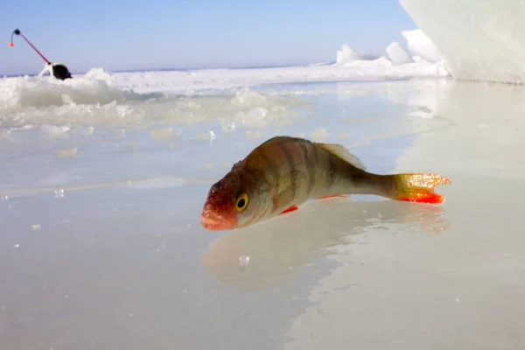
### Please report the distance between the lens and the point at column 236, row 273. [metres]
Approx. 1.27 meters

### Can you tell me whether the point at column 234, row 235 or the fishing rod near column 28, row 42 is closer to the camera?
The point at column 234, row 235

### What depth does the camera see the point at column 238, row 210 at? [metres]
Approx. 1.26 meters

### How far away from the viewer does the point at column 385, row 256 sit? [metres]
Approx. 1.29 meters

